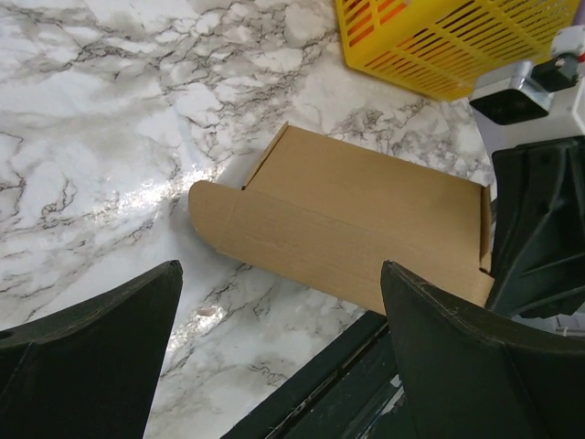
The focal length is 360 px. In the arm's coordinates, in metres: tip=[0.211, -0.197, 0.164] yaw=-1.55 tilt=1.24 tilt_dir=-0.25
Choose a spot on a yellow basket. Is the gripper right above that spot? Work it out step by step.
Yellow basket: pixel (431, 48)
Spot straight below the gripper: (161, 293)
Offset right in the picture ~ 0.248 m
Offset up in the picture ~ 0.283 m
Picture right, in the arm's axes = (cos(yaw), sin(yaw)) = (cos(-1.55), sin(-1.55)) = (0.021, -1.000)
Picture up, in the arm's axes = (-sin(yaw), cos(yaw)) = (1.000, 0.021)
Move = offset right * picture right + offset up * picture up = 0.248 * (0.021, -1.000) + 0.283 * (1.000, 0.021) = (0.288, -0.242) m
New position = tip + move = (0.211, -0.197) + (0.288, -0.242) = (0.499, -0.439) m
Length of the move = sqrt(0.288**2 + (-0.242)**2) = 0.376 m
Lined up (within 0.02 m)? 0.376 >= 0.02, so no
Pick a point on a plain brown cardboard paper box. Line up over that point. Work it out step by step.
Plain brown cardboard paper box: pixel (325, 209)
Spot straight below the gripper: (161, 293)
Offset right in the picture ~ 0.078 m
Offset up in the picture ~ 0.055 m
Picture right, in the arm's axes = (cos(yaw), sin(yaw)) = (cos(-1.55), sin(-1.55)) = (0.021, -1.000)
Picture up, in the arm's axes = (-sin(yaw), cos(yaw)) = (1.000, 0.021)
Move = offset right * picture right + offset up * picture up = 0.078 * (0.021, -1.000) + 0.055 * (1.000, 0.021) = (0.057, -0.077) m
New position = tip + move = (0.211, -0.197) + (0.057, -0.077) = (0.268, -0.274) m
Length of the move = sqrt(0.057**2 + (-0.077)**2) = 0.096 m
Already lined up (within 0.02 m)? 0.096 >= 0.02, so no
